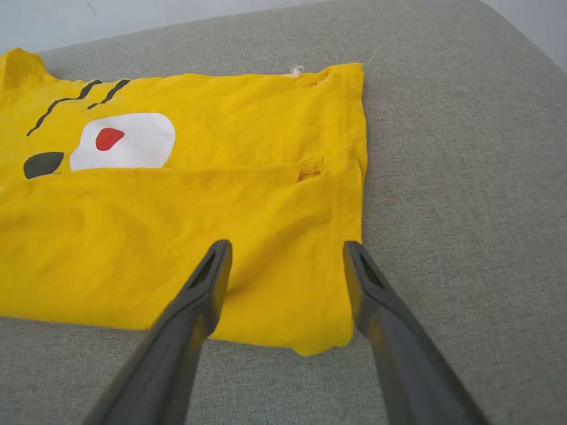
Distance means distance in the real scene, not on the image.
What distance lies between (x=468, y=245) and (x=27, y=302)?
0.859ft

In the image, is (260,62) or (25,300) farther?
(260,62)

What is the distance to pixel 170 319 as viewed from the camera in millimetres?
74

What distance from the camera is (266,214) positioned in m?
0.178

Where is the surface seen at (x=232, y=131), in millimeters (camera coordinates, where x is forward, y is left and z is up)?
(223, 39, 62)

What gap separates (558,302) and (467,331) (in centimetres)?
5.7

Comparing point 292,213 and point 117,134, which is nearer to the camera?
point 292,213

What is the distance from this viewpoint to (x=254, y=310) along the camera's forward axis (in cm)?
15.6

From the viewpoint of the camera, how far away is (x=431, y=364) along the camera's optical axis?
0.203 feet

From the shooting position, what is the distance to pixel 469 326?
0.508 ft

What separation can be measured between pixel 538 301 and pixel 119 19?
650 millimetres

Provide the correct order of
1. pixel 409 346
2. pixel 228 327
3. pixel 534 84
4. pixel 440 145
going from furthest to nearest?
1. pixel 534 84
2. pixel 440 145
3. pixel 228 327
4. pixel 409 346

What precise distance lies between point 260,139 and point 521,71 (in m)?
0.248

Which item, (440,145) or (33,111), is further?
(33,111)

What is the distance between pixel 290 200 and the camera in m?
0.178

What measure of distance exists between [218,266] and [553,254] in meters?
0.197

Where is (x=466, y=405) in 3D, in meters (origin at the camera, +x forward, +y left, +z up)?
(0.053, -0.035, -0.037)

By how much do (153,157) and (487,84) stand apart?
281 millimetres

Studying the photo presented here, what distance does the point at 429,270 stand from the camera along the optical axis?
0.168 meters

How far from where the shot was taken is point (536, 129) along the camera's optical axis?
0.214 m

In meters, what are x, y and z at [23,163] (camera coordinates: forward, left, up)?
(0.226, 0.205, 0.038)

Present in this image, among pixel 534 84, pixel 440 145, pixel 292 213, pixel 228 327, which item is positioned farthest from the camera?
pixel 534 84

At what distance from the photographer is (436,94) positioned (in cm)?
23.7
